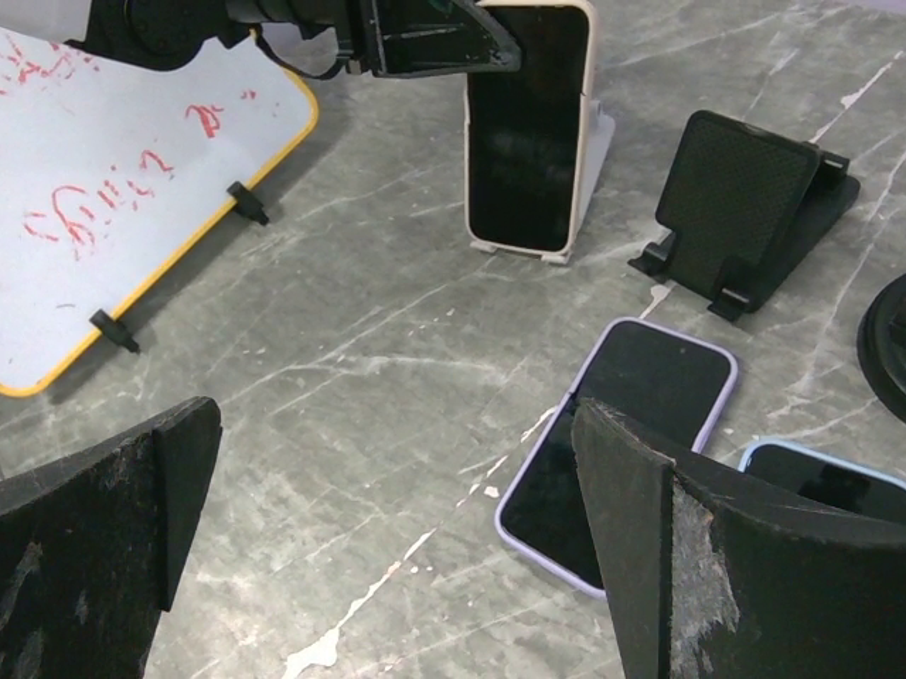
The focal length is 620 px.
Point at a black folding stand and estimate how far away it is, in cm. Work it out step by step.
Position in the image: (749, 205)
Endpoints: (709, 310), (781, 136)
Span in pixels = √((781 − 709)² + (310 − 136)²) = 188 px
Actual span ≈ 10.5 cm
Distance = focal length × actual span ÷ span in pixels = 620 × 10.5 ÷ 188 = 34.6 cm
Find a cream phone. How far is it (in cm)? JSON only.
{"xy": [527, 126], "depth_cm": 37.2}
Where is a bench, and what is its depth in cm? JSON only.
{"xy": [346, 326], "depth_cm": 44.2}
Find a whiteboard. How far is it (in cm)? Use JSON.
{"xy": [20, 171], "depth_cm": 46.0}
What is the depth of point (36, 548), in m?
0.080
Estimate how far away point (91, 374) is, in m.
0.498
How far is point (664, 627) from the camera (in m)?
0.094
